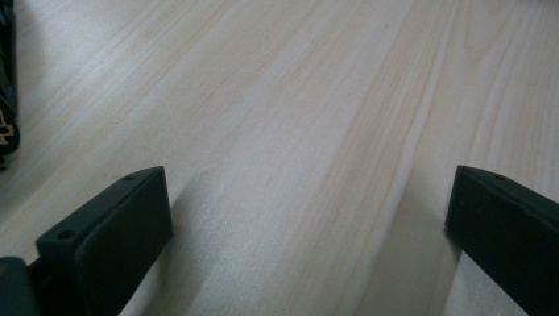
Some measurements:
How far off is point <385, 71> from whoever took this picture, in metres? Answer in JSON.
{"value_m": 0.130}

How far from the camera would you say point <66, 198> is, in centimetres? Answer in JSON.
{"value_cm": 10.1}

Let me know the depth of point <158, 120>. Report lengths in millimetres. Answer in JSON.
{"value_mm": 116}

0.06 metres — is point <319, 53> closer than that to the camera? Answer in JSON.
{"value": false}

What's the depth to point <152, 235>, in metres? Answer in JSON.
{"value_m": 0.075}

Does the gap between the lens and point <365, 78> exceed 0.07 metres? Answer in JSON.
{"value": true}

